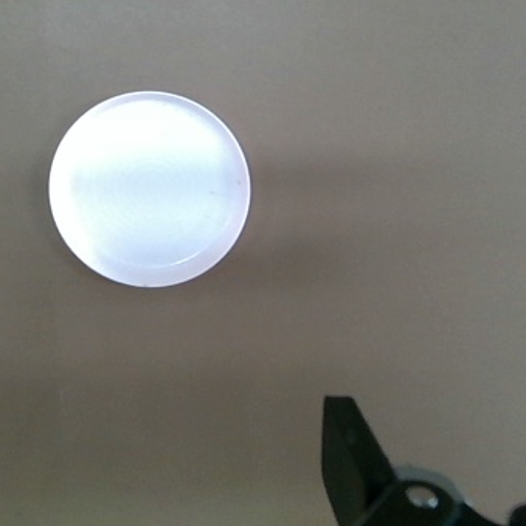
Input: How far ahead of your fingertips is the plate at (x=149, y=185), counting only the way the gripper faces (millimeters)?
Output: The approach depth from the fingertips to the plate at (x=149, y=185) is about 411 millimeters.
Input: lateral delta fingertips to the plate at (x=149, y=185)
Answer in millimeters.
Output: Measured left/right from the fingertips, the plate at (x=149, y=185) sits 27 millimeters to the left.
